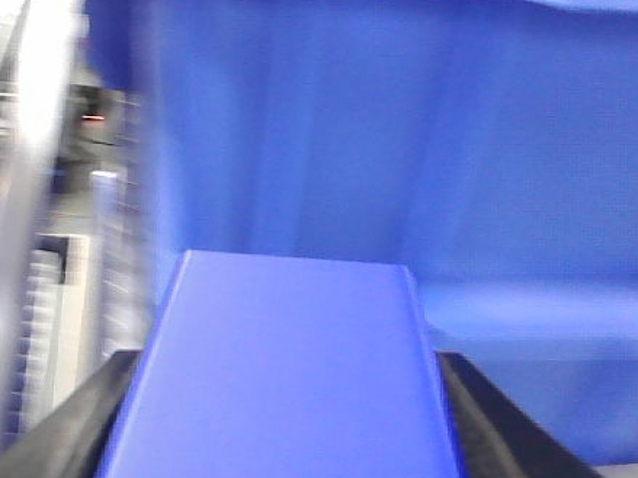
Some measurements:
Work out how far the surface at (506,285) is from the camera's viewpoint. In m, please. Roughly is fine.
Around 0.33 meters.
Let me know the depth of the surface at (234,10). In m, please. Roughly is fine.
I'd say 0.23 meters.
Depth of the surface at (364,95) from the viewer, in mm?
That's 254 millimeters.
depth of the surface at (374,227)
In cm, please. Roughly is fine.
It's roughly 29 centimeters from the lens.
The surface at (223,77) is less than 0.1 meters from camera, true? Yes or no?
no
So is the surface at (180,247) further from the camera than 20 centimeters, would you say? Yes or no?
yes
